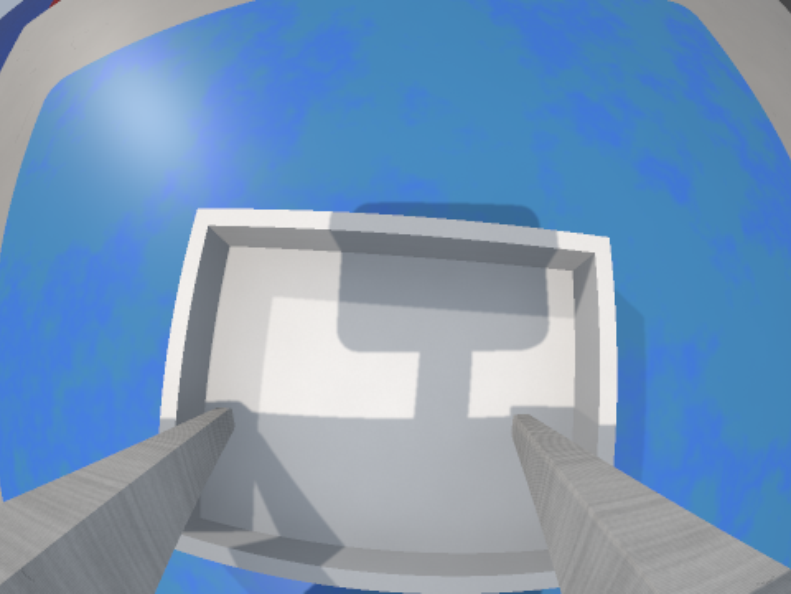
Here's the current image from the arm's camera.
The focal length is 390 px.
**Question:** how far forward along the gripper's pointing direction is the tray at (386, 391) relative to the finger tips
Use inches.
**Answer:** 0.3 in

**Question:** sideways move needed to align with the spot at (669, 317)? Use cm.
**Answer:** 11.0 cm to the right

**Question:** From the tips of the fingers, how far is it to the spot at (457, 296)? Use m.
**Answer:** 0.048 m

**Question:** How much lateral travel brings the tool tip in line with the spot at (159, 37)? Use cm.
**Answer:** 13.4 cm to the left

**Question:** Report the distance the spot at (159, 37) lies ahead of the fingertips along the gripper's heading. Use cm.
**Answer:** 9.4 cm

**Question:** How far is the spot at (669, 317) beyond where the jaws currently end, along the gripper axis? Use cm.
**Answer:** 2.2 cm

